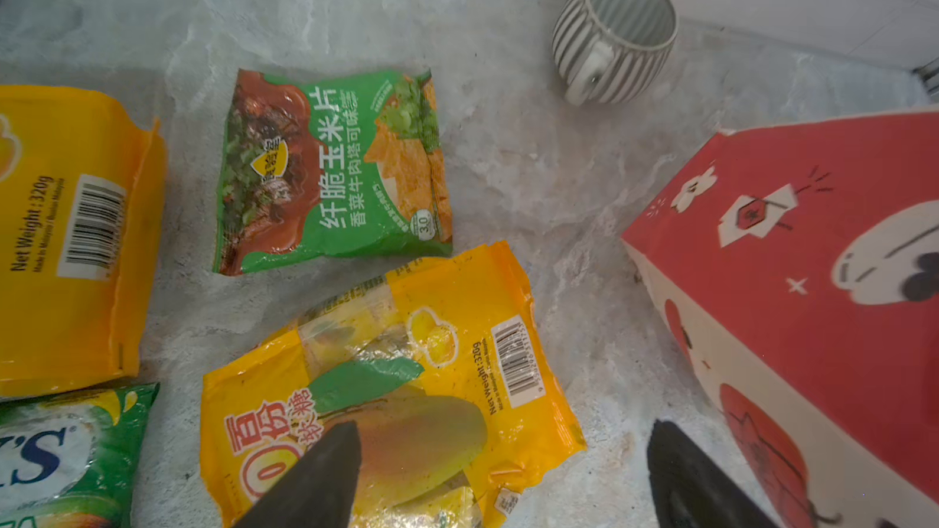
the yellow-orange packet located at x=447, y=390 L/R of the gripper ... left
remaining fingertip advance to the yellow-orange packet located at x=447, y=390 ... 10 cm
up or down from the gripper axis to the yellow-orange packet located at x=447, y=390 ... down
